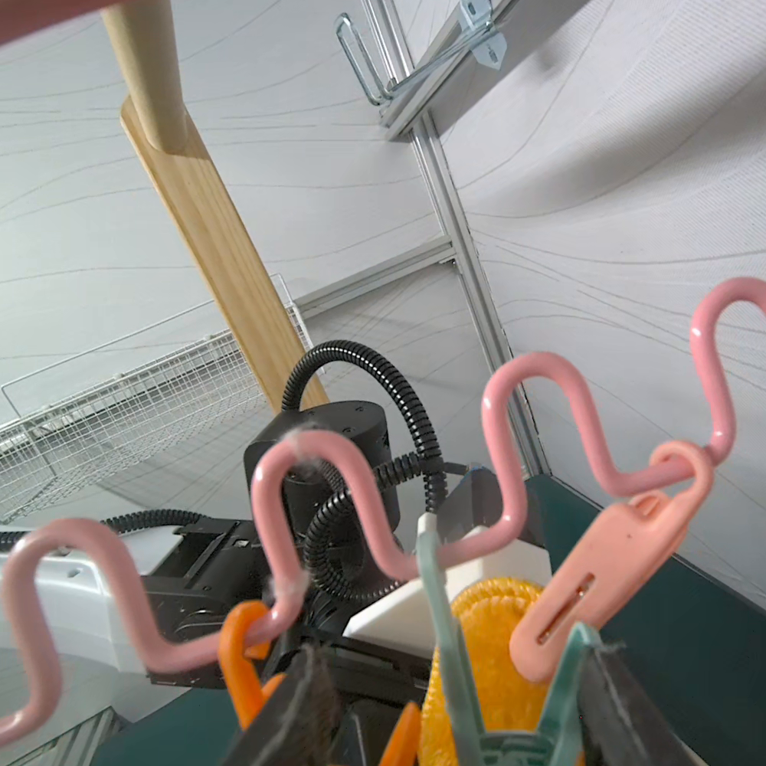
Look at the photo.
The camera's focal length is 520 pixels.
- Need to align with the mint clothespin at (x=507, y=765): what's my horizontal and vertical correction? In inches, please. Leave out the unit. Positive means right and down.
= 0.5, 0.8
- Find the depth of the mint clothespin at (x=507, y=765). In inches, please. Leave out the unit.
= 4.0
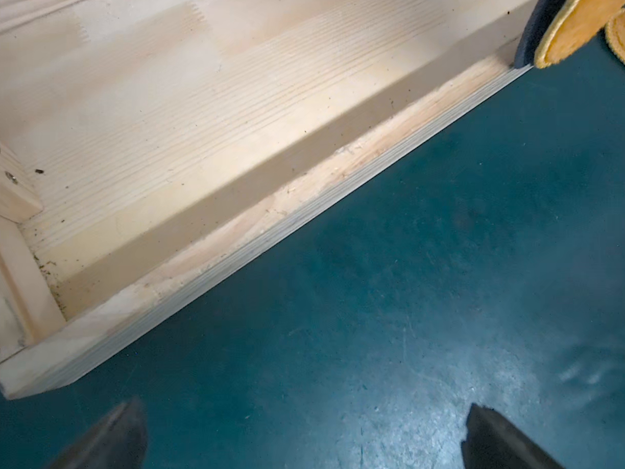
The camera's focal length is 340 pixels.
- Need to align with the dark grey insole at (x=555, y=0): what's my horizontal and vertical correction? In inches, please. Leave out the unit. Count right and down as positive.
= 5.2, -4.2
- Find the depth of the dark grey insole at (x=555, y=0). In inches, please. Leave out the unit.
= 7.1
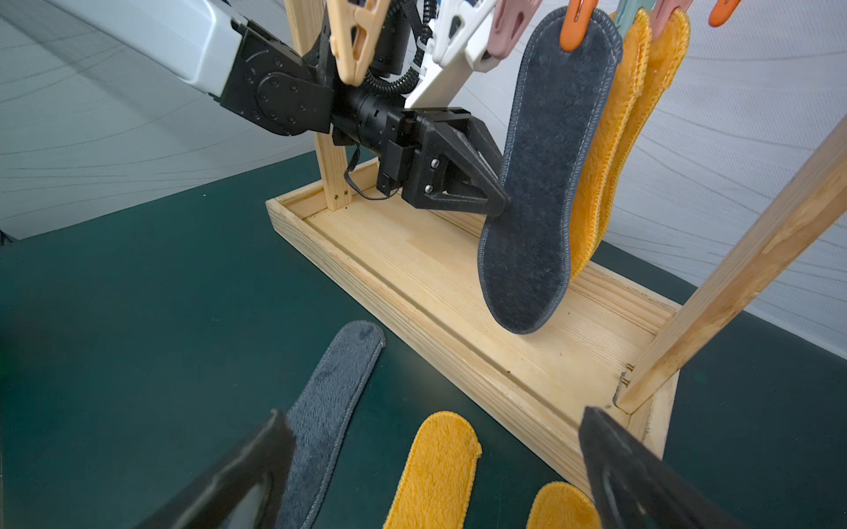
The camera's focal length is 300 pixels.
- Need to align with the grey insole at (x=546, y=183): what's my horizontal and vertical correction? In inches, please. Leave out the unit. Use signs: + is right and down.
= 3.0, -1.5
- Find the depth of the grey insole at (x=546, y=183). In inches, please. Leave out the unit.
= 8.2
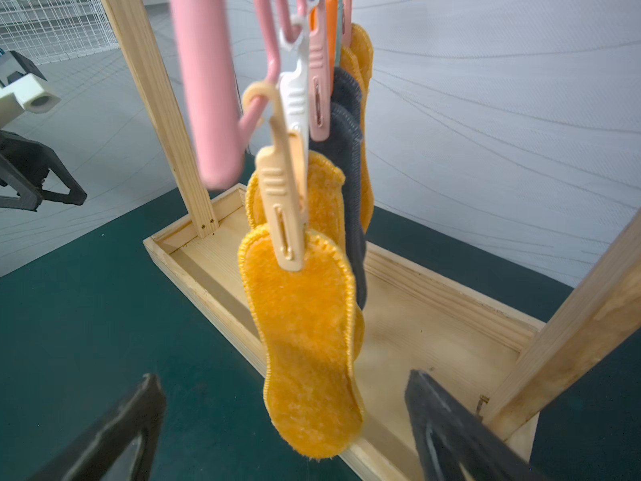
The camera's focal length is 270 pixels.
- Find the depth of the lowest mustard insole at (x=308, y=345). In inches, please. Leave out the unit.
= 5.2
